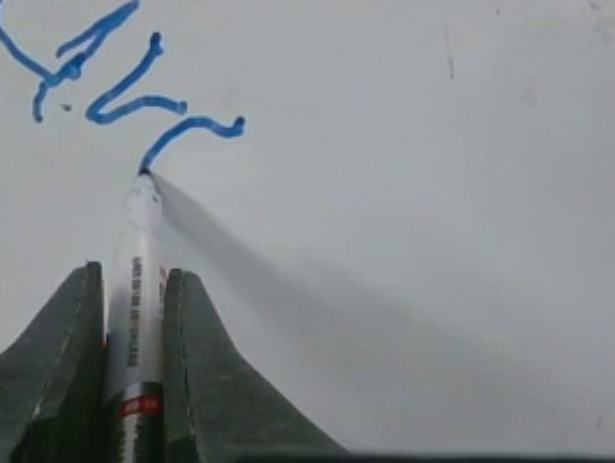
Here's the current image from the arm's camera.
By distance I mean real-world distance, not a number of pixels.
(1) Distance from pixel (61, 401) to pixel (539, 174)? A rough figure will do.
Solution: 13 cm
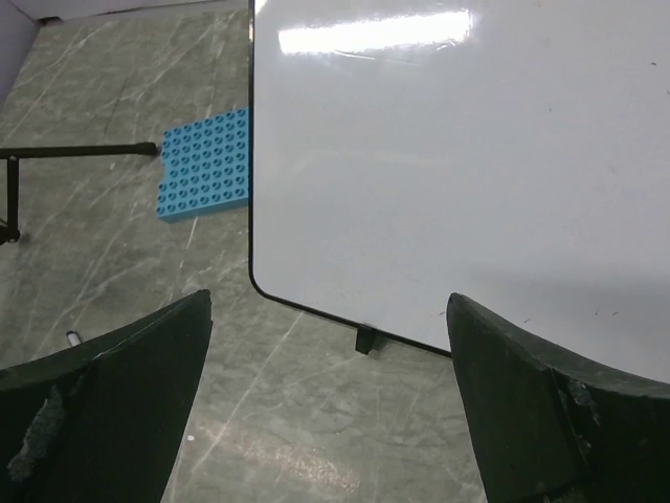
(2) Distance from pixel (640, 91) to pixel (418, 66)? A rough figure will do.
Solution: 14 cm
